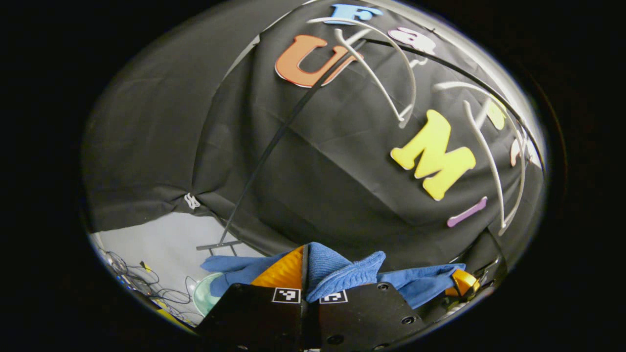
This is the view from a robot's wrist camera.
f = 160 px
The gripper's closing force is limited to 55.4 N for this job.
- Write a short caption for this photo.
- Colorful letters and hangers on black fabric
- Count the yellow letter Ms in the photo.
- There is one yellow letter M.
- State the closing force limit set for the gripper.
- 55.4 N
- Who's farther from the camera here, the surface at (292, 178) or the point seen at (342, 276)? Tell me briefly.
- The surface at (292, 178).
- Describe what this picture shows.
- A fisheye view shows colorful letters and white clothes hangers against black fabric, with bunched blue and orange fabric near the gripper at the bottom.
